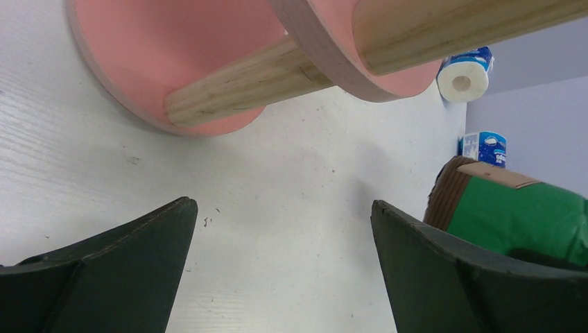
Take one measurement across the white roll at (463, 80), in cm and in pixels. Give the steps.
Real size ≈ 9.8 cm
Endpoints: (463, 61), (463, 102)
Size in pixels = 102 − 61 = 41 px
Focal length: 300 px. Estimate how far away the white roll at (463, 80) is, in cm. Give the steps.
Depth = focal length × real size / size in pixels = 300 × 9.8 / 41 = 71.7 cm
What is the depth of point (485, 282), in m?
0.061
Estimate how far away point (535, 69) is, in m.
0.786
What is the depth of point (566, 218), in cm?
26.0
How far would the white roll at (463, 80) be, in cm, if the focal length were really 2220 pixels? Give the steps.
Depth = focal length × real size / size in pixels = 2220 × 9.8 / 41 = 530.6 cm
